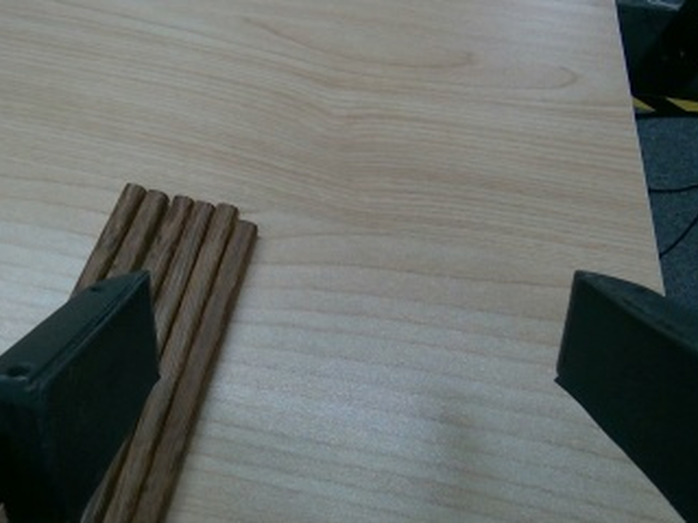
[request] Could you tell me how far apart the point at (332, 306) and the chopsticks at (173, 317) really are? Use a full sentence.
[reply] The chopsticks at (173, 317) lie at a distance from the point at (332, 306) of about 46 millimetres.
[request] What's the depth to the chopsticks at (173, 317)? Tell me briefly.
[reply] The depth of the chopsticks at (173, 317) is 130 millimetres.
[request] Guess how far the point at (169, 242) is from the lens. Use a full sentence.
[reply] Measured from the camera, the point at (169, 242) is 139 millimetres away.
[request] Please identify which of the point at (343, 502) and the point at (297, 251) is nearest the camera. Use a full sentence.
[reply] Between the point at (343, 502) and the point at (297, 251), the one that comes first in depth is the point at (343, 502).
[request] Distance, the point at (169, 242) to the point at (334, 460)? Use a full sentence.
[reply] The 3D distance between the point at (169, 242) and the point at (334, 460) comes to 78 millimetres.
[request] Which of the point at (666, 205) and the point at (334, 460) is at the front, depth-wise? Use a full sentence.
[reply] Weighing the point at (666, 205) against the point at (334, 460) for camera distance, the nearer is the point at (334, 460).
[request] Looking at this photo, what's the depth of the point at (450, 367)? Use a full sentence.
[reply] The distance from the camera to the point at (450, 367) is 136 millimetres.
